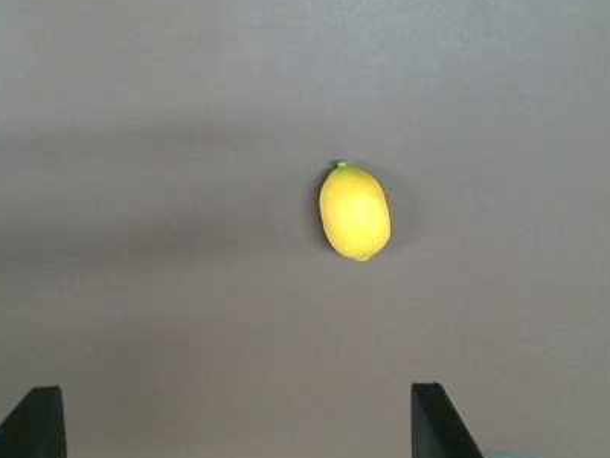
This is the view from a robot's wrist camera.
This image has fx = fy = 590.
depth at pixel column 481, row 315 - 24 in.
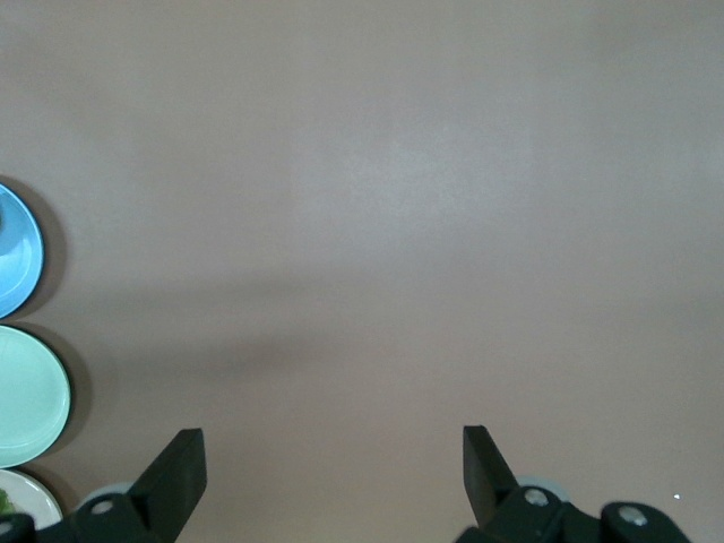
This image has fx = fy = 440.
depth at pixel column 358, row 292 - 24 in.
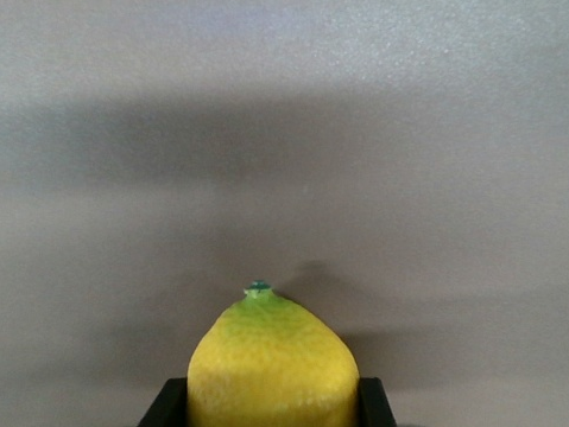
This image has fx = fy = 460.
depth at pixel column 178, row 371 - 7 in.
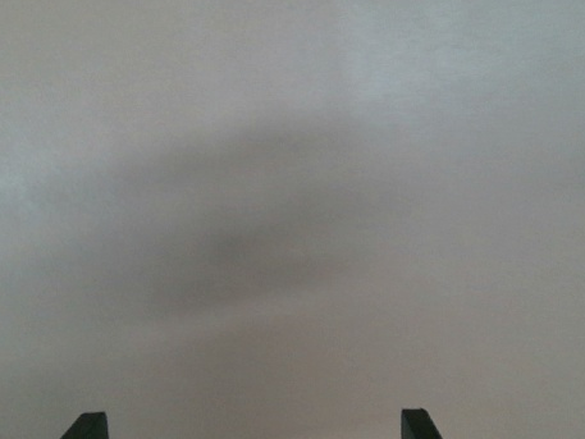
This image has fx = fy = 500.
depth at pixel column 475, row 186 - 16 in.
